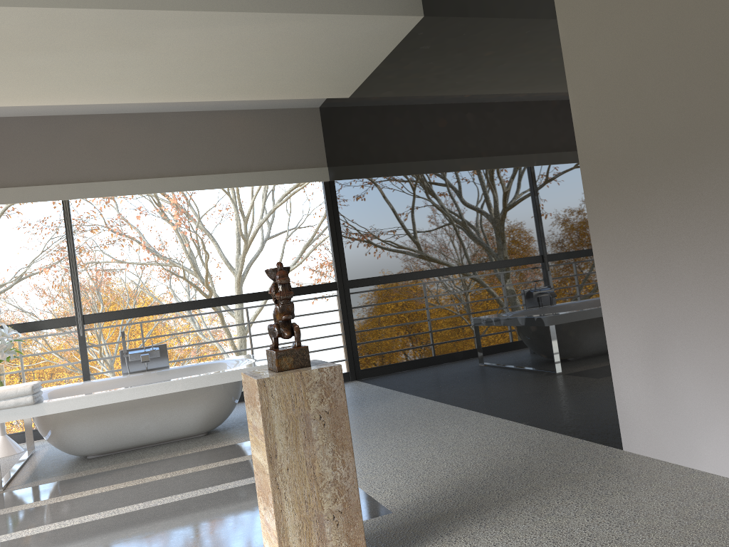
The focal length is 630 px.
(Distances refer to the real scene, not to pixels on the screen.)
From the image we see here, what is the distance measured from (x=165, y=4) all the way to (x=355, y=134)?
2.43 m

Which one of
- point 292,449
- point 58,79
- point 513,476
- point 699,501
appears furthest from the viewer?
point 58,79

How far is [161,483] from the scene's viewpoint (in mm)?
3632

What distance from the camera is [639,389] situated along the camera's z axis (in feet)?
9.52

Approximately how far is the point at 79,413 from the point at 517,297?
10.0 feet

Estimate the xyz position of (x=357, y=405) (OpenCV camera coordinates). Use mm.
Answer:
(-62, 1156, 5272)

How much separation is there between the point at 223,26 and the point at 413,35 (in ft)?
4.50

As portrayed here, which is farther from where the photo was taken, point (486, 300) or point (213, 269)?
point (213, 269)

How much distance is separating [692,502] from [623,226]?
1188 mm

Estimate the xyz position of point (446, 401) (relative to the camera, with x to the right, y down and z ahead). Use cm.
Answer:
(62, 102, 481)

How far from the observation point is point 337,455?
2.09m

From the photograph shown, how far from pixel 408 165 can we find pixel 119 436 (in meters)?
2.94

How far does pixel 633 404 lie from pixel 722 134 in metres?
1.28

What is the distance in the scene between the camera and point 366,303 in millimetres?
6209

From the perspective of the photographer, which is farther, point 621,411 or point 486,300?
point 486,300

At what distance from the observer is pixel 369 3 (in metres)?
4.29

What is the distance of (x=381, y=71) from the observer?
5.21m

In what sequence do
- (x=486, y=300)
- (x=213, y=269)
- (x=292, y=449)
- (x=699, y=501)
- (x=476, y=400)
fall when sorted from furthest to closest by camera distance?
(x=213, y=269) > (x=476, y=400) > (x=486, y=300) > (x=699, y=501) > (x=292, y=449)

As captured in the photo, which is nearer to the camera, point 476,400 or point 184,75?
point 476,400

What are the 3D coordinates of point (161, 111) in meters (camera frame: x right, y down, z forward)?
(-2.03, -1.56, 6.33)

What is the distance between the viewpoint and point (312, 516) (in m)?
2.05

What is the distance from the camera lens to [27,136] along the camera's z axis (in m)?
5.92

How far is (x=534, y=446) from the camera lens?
3319 mm
